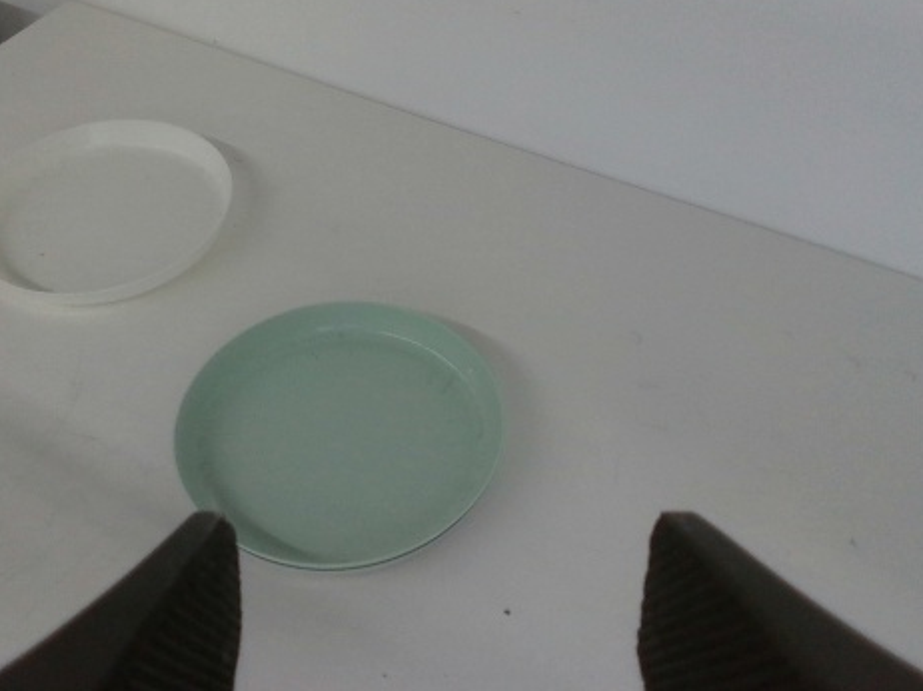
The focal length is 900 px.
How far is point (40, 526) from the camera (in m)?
0.49
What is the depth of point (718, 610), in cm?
9.4
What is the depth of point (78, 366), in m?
0.57
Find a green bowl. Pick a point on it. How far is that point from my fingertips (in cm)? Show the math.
Where the fingertips would meet: at (438, 579), depth ≈ 11.9 cm
Green bowl: at (338, 436), depth ≈ 51.7 cm
Forward = object depth − fingertip depth = 51.7 − 11.9 = 39.8 cm
Right of the fingertips ≈ -3.2 cm
Down from the fingertips ≈ 2.5 cm
Distance = √(forward² + right² + down²) = √(39.8² + (-3.2)² + 2.5²) = 40.0 cm
